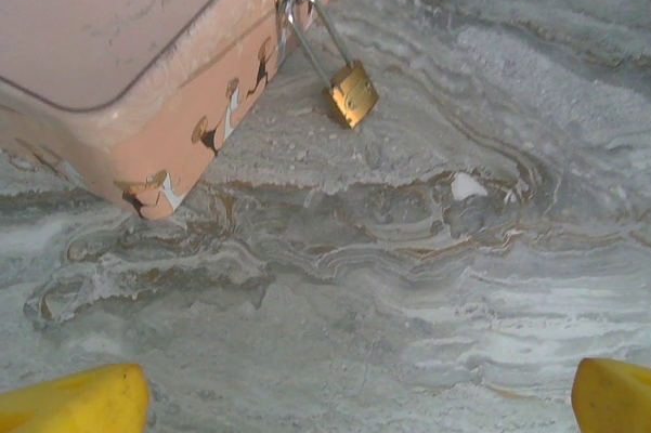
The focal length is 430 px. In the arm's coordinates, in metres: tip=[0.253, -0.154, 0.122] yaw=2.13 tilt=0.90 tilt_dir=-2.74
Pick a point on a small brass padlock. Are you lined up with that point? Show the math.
Small brass padlock: at (350, 92)
Where the gripper would land if lowered vertically: (313, 405)
Gap right in the image ~ 0.012 m
Gap up in the image ~ 0.159 m
Image right, in the arm's axes = (cos(yaw), sin(yaw)) = (cos(2.13), sin(2.13)) = (-0.531, 0.848)
Image up, in the arm's axes = (-sin(yaw), cos(yaw)) = (-0.848, -0.531)
Move = gap right * image right + gap up * image up = 0.012 * (-0.531, 0.848) + 0.159 * (-0.848, -0.531) = (-0.141, -0.074) m
Goal = tip + move = (0.253, -0.154) + (-0.141, -0.074) = (0.112, -0.228) m
Distance to move = sqrt((-0.141)**2 + (-0.074)**2) = 0.159 m
Lined up (within 0.02 m)? 0.159 >= 0.02, so no
